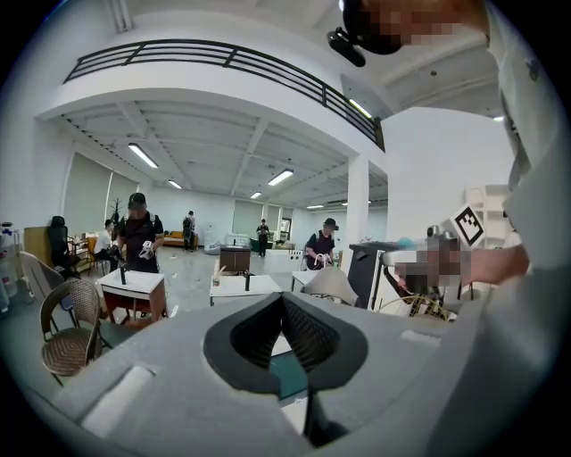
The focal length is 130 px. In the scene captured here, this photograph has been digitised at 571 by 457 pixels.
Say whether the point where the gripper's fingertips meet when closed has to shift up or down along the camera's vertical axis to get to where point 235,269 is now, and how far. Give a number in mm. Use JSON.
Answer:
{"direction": "down", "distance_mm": 1062}

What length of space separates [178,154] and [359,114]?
424.6cm

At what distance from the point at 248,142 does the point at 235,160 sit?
90.2cm

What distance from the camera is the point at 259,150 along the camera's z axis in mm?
2496

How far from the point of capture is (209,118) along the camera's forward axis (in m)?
1.536

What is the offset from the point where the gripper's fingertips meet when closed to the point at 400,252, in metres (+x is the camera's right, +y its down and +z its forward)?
(0.177, -0.012, 0.060)

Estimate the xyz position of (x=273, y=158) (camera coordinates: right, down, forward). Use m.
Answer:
(-0.198, -1.474, 2.734)

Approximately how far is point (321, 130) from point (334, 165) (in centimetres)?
158.2

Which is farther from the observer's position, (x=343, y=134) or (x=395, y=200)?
(x=395, y=200)

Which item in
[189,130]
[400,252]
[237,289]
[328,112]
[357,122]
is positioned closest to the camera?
[400,252]

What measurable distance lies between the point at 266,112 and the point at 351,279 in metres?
2.051

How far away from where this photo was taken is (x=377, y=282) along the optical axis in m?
1.011

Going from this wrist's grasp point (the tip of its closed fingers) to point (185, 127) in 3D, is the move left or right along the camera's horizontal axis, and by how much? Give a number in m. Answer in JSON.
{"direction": "left", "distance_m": 1.643}

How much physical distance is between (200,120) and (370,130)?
333.6 centimetres

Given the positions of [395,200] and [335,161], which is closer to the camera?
[395,200]

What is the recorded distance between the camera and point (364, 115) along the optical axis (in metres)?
2.205

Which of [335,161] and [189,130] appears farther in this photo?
[335,161]

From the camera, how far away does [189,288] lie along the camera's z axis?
2246mm

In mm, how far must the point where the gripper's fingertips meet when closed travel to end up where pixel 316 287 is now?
1241

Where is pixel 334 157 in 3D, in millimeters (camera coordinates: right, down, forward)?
(1060, -1416, 2495)

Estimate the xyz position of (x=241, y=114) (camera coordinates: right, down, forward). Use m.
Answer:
(-0.573, -1.553, 1.511)

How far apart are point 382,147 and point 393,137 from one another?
0.359 m

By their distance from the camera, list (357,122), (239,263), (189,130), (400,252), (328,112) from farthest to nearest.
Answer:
(239,263)
(357,122)
(189,130)
(328,112)
(400,252)

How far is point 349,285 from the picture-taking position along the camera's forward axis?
1.077m

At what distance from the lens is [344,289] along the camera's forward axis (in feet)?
3.573

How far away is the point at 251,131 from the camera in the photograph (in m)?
1.881

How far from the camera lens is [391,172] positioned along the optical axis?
210.6 cm
